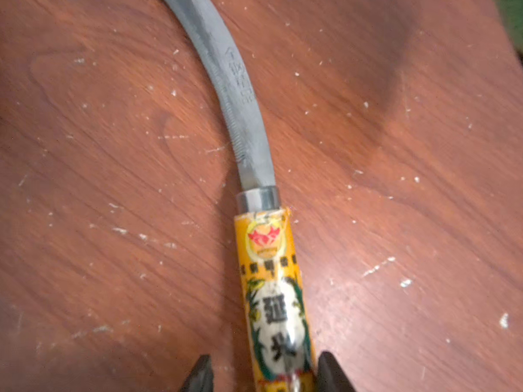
For pointing straight at the labelled sickle near (273, 312), is the needed shift up or down in the camera frame?

Up.

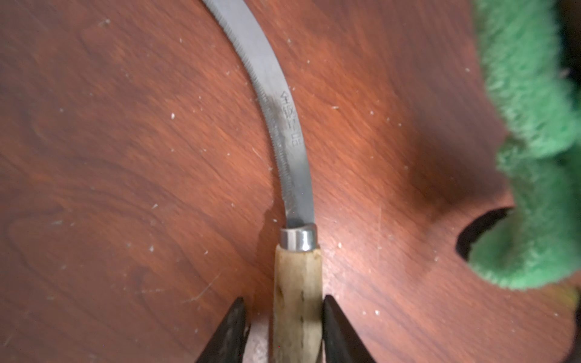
For pointing straight at the sickle near (285, 132), is the needed shift up or down in the camera frame?

Up.

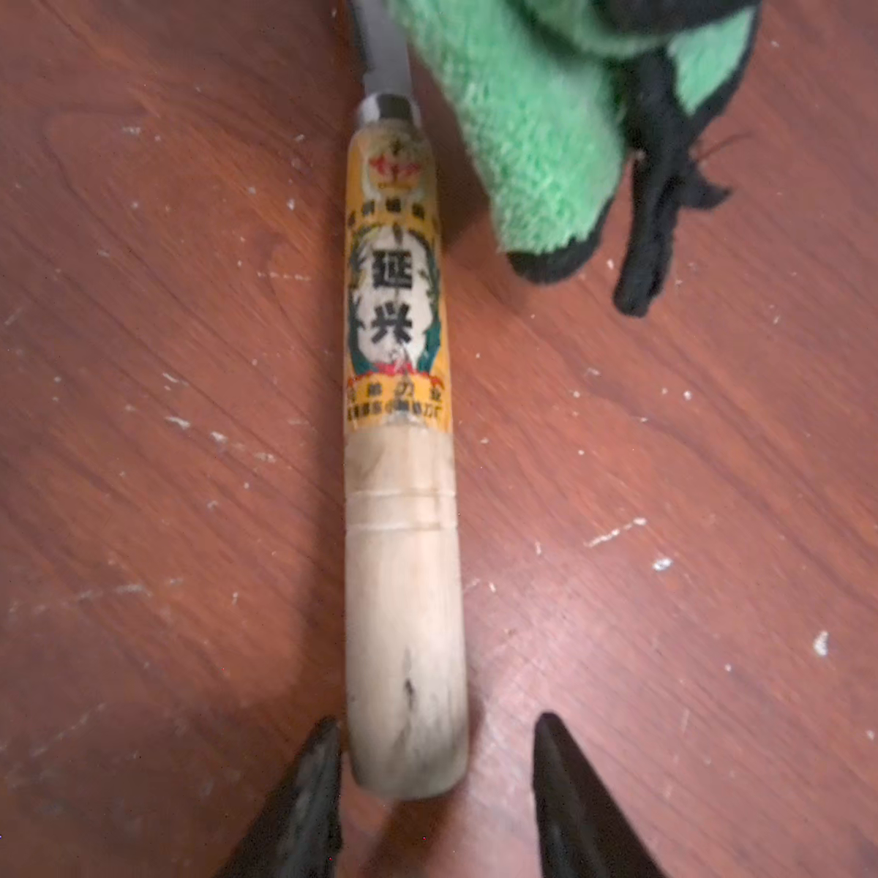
For pointing straight at the green rag near (540, 113), is the needed shift up or down in the camera frame?

Up.

